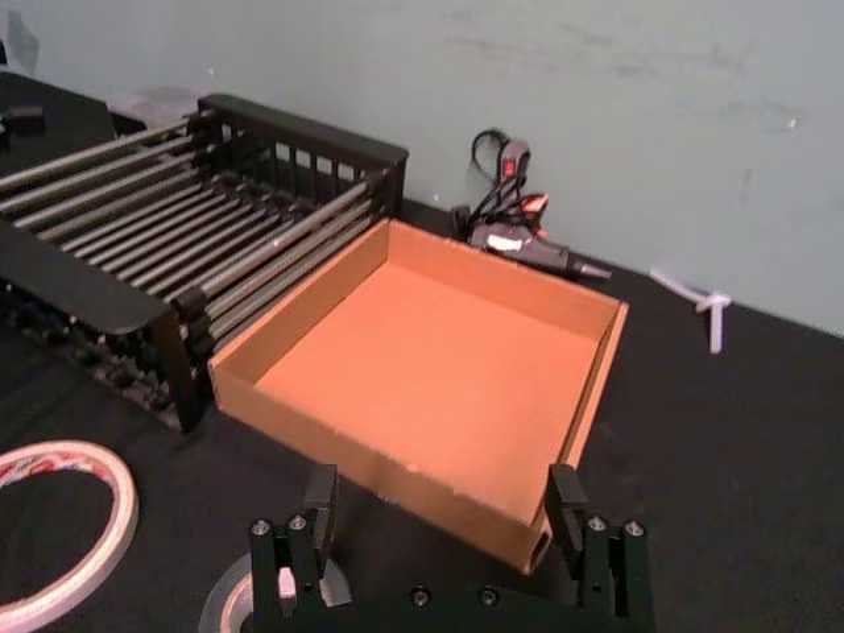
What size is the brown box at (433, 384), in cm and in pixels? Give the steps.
Real size ≈ 20.0 cm
Endpoints: (260, 320), (585, 441)
Apparent size = √((585 − 260)² + (441 − 320)²) = 347 px
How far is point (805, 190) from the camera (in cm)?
37.9
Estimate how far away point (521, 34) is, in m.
0.409
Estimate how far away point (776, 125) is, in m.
0.365
